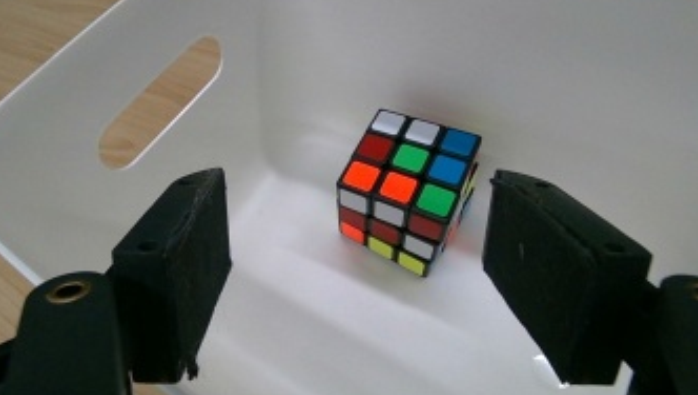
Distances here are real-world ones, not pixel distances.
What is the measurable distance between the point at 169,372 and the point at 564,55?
0.19m

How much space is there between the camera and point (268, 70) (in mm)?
262

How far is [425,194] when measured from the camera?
215 mm

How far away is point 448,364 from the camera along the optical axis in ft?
0.76

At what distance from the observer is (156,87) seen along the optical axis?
36.7 centimetres

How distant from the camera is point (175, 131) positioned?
224 mm

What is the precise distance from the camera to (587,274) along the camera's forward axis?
7.3 centimetres

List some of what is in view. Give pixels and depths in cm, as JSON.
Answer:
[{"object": "scrambled colour cube", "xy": [408, 190], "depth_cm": 21.7}, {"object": "white bin", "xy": [318, 19], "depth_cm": 23.9}, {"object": "slot handle", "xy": [160, 104], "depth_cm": 35.6}]

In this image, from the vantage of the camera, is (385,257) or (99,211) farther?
(385,257)

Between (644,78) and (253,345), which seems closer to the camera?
(644,78)

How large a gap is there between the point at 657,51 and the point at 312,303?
7.53 inches

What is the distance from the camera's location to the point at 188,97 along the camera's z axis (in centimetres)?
35.7

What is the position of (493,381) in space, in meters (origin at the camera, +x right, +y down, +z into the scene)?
(0.068, 0.088, 0.224)

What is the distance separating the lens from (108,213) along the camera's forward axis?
204 millimetres

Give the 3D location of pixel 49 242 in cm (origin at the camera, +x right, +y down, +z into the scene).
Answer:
(-11.5, 1.7, 16.7)

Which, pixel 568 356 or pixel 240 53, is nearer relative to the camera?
pixel 568 356

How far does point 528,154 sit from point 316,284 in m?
0.13

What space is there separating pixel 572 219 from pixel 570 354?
0.073 feet
